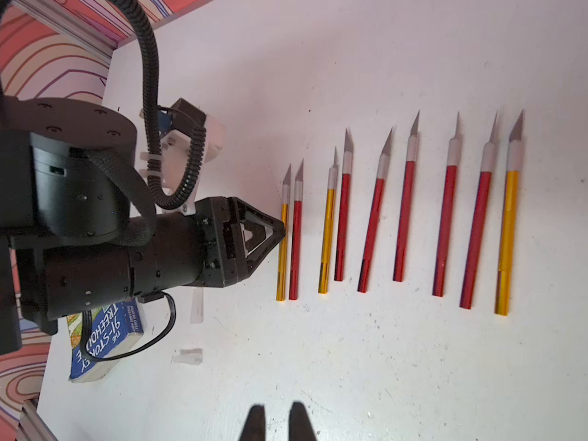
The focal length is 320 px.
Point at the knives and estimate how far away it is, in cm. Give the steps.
Pixel: (405, 220)
Endpoints: (397, 281), (417, 114)
Size in pixels = sqrt((417 - 397)**2 + (281 - 114)**2) = 168 px
Physical size ~ 13.8 cm
Depth = focal length * physical size / size in pixels = 320 * 13.8 / 168 = 26.3 cm
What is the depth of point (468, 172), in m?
0.253
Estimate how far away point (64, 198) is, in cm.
17.8
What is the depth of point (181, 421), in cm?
39.2
